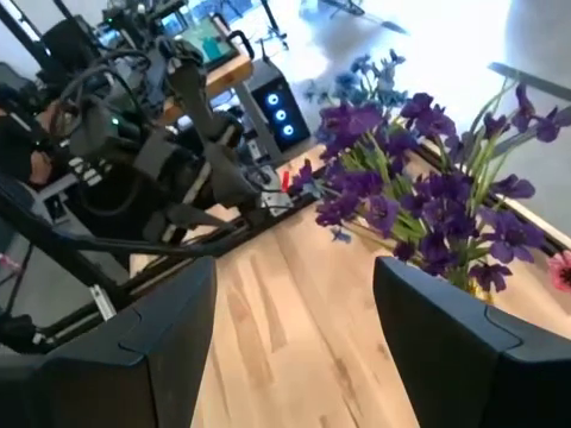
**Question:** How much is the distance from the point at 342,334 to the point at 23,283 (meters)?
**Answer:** around 3.157 meters

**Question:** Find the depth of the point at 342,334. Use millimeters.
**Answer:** around 622 millimeters

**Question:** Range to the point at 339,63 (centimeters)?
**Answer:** around 312.8 centimeters

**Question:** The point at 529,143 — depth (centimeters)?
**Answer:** around 182.7 centimeters

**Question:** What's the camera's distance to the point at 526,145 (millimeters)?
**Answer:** around 1828 millimeters

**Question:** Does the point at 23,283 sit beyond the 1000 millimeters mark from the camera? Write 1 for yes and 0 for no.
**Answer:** 1

